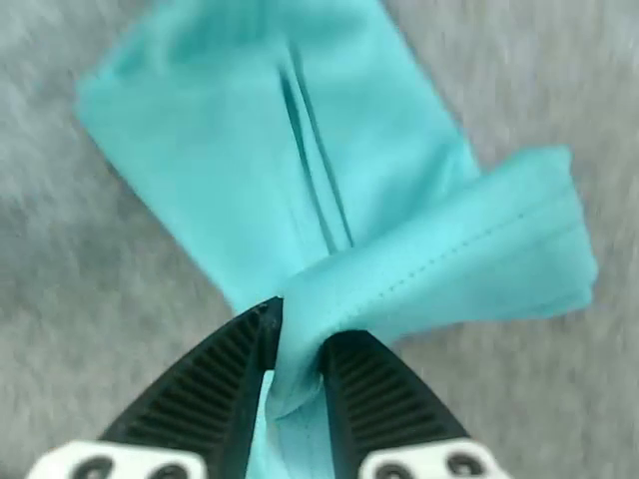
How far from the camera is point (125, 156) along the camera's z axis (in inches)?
7.75

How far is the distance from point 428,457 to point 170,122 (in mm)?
166

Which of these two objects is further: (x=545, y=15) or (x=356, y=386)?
(x=545, y=15)

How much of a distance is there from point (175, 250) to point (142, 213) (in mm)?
24

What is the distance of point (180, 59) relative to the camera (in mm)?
185

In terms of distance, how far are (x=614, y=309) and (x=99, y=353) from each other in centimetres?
27.8

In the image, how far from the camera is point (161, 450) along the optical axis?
0.247 feet

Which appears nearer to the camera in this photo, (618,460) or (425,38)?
(425,38)

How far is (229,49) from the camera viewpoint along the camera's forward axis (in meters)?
0.187

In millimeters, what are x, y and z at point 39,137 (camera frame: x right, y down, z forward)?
(-132, -47, 205)

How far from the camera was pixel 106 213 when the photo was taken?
216 mm

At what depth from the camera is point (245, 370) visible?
0.333ft

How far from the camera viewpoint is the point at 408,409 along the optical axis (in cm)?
9.0

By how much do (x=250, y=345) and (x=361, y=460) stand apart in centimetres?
4.2

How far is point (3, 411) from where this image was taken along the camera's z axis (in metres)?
0.234

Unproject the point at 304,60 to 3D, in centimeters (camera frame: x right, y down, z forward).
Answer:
(-1.1, -7.6, 19.0)

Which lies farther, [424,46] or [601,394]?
[601,394]
